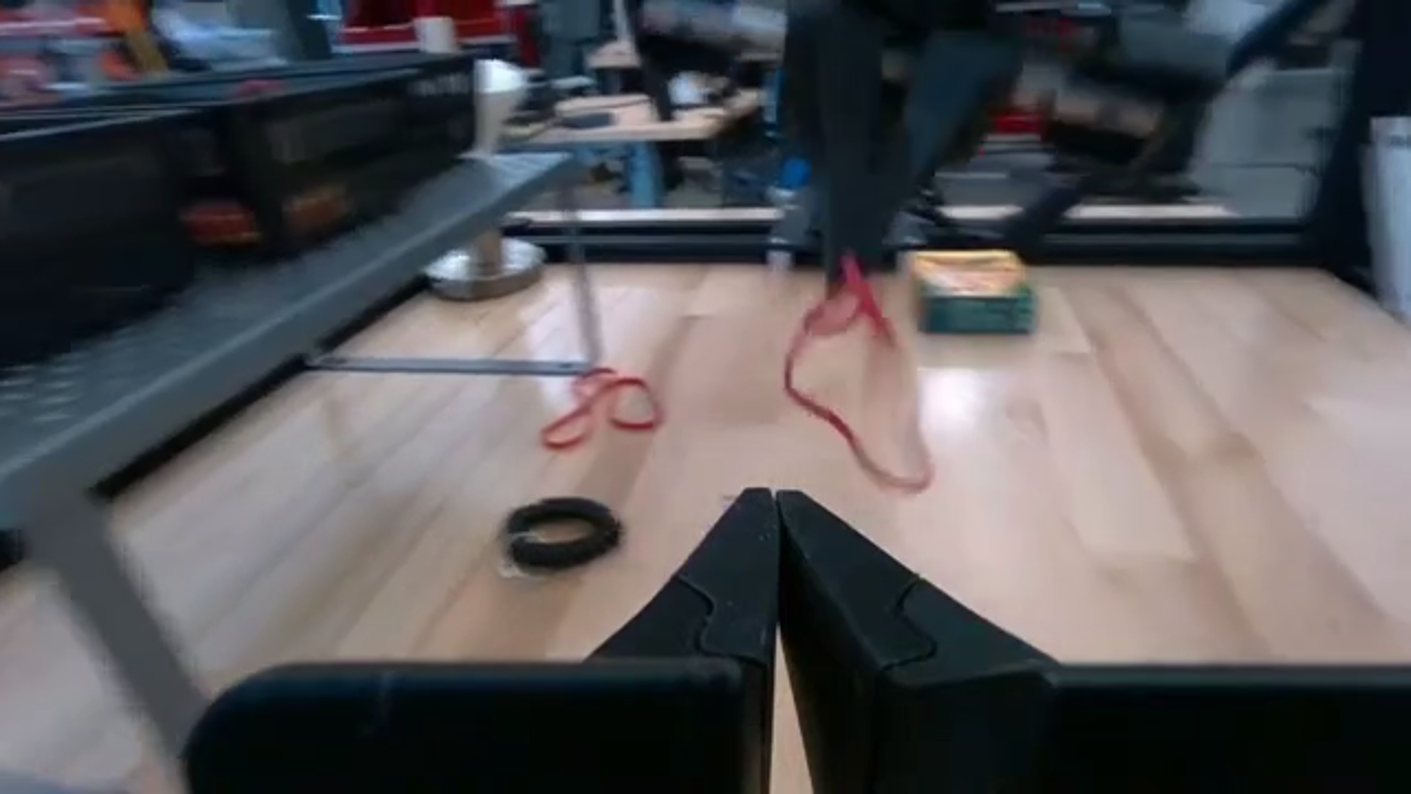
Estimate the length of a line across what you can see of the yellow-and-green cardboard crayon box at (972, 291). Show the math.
Actual size ≈ 7.4 cm
Opposite edges: (916, 291), (1032, 291)
Size in the image = 1032 - 916 = 116 px
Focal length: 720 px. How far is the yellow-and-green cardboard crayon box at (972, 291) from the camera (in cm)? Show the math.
Distance from the camera = focal length * actual size / size in the image = 720 * 7.4 / 116 = 45.9 cm
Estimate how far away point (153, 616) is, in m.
0.170
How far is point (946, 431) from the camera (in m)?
0.380
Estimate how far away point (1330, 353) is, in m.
0.424
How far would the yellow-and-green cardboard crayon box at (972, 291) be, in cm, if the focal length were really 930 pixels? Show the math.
Distance from the camera = focal length * actual size / size in the image = 930 * 7.4 / 116 = 59.3 cm
